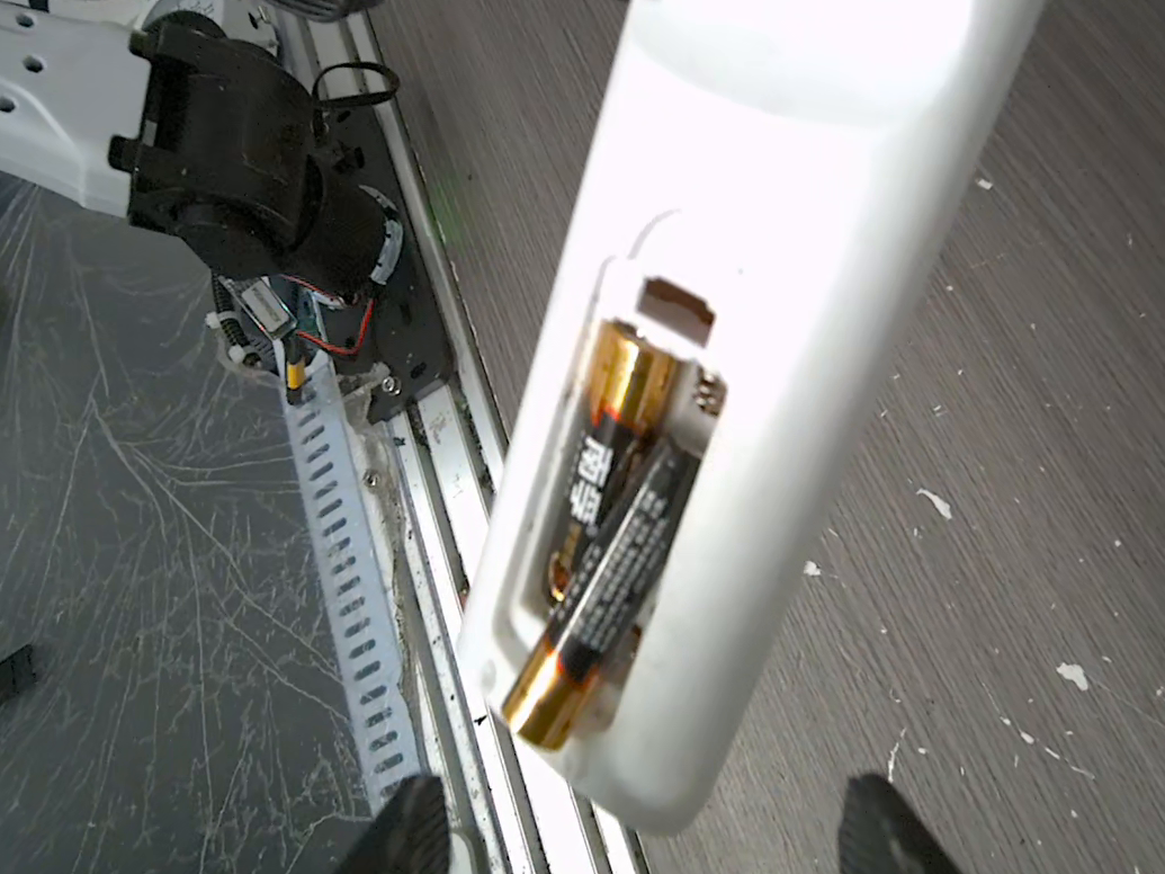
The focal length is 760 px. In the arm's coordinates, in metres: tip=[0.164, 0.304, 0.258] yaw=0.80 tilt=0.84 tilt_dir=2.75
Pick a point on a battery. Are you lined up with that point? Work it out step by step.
Battery: at (624, 561)
Going straight down, the gripper lands at: (662, 797)
Gap right in the picture ≈ -0.001 m
Gap up in the picture ≈ 0.028 m
Picture right, in the arm's axes = (cos(yaw), sin(yaw)) = (cos(0.80), sin(0.80)) = (0.697, 0.717)
Picture up, in the arm's axes = (-sin(yaw), cos(yaw)) = (-0.717, 0.697)
Move = gap right × picture right + gap up × picture up = -0.001 × (0.697, 0.717) + 0.028 × (-0.717, 0.697) = (-0.021, 0.019) m
New position = tip + move = (0.164, 0.304) + (-0.021, 0.019) = (0.143, 0.323) m
Distance to move = √((-0.021)² + 0.019²) = 0.028 m
Lined up (within 0.02 m)? 0.028 ≥ 0.02, so no
